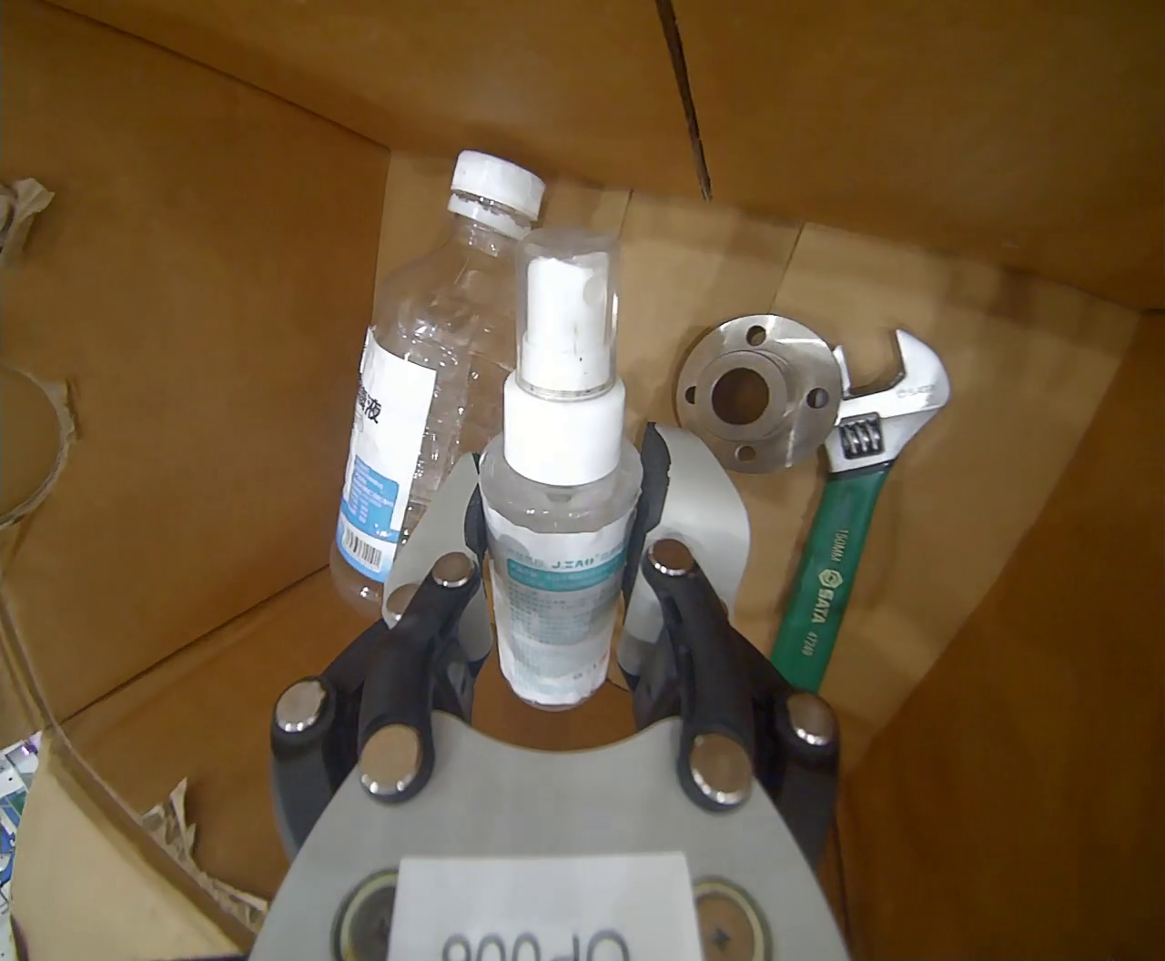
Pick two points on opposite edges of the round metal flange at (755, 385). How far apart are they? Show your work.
Real size ≈ 5.8 cm
Endpoints: (703, 336), (819, 445)
Size in pixels = √((819 - 703)² + (445 - 336)²) = 159 px
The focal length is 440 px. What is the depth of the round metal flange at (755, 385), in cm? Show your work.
Depth = focal length × real size / size in pixels = 440 × 5.8 / 159 = 16.1 cm
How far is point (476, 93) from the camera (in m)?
0.11
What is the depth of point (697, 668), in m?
0.07
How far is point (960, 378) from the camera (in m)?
0.14
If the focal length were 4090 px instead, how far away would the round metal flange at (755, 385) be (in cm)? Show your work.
Depth = focal length × real size / size in pixels = 4090 × 5.8 / 159 = 149.2 cm
